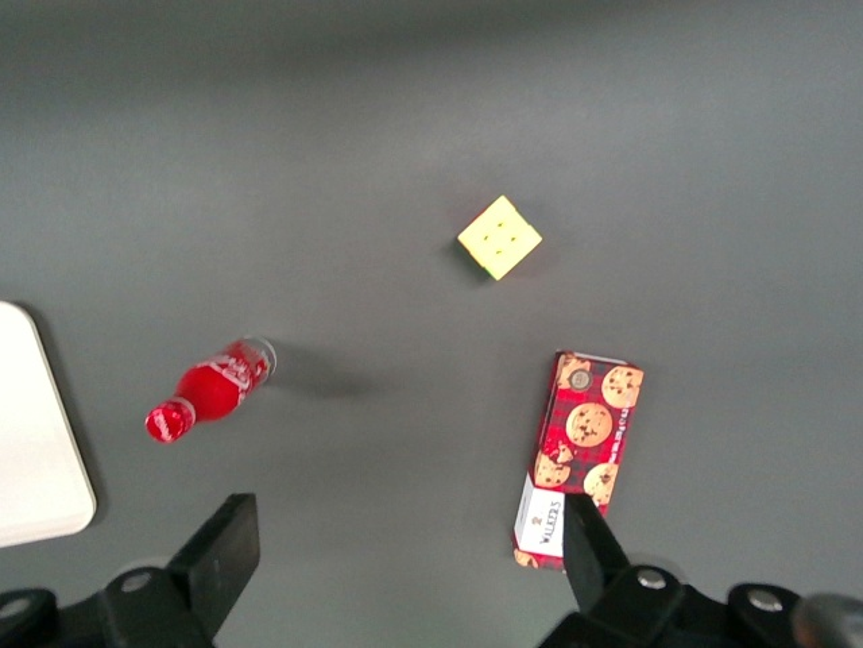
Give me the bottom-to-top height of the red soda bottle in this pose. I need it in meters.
Roughly 0.183 m.
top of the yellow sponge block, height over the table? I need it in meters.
Roughly 0.055 m.
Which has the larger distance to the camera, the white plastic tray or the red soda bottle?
The white plastic tray.
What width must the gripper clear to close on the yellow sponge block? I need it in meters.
Roughly 0.059 m.
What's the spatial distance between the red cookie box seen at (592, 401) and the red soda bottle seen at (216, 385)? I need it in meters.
Roughly 0.364 m.
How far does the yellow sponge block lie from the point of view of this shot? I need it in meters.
Roughly 0.490 m.
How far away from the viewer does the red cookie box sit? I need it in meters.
Roughly 0.540 m.
